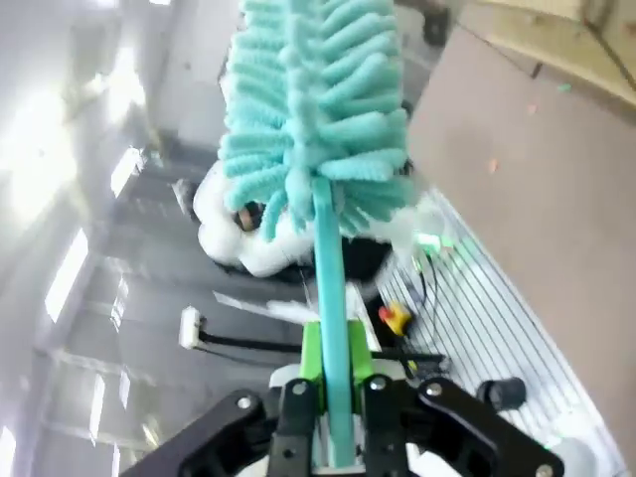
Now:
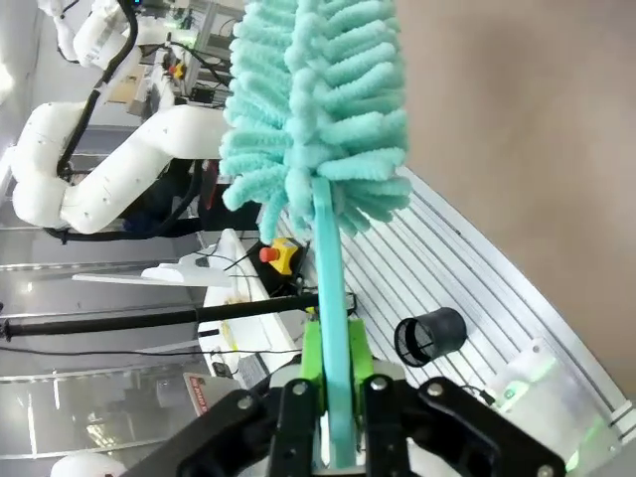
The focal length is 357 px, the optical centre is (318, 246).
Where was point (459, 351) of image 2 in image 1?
[518, 409]
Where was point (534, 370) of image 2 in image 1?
[567, 427]
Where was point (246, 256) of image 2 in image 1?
[366, 311]
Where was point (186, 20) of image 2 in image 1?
hidden
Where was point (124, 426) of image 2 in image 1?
hidden
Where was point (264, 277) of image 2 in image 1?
[378, 332]
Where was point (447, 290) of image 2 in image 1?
[518, 364]
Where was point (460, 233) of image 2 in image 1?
[534, 323]
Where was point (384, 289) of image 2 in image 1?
[473, 357]
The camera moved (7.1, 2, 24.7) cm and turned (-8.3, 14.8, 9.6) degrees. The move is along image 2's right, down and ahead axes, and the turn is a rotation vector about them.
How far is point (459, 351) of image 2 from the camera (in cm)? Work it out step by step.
Match in image 1: (518, 409)
Lens distortion: too large to triangulate
Depth ≈ 56.1 cm
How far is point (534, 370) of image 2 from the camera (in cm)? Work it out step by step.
Match in image 1: (567, 427)
Lens distortion: too large to triangulate
Depth ≈ 43.7 cm
